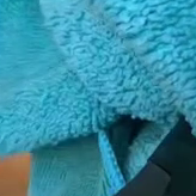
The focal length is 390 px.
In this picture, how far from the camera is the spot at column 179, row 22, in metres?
approx. 0.088 metres

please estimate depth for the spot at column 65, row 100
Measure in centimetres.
approx. 12.9 centimetres

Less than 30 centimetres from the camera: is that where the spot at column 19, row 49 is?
yes

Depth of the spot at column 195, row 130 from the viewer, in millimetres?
approx. 87 millimetres

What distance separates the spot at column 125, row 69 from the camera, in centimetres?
approx. 10.8 centimetres

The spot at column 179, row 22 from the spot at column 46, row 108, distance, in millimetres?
approx. 61 millimetres

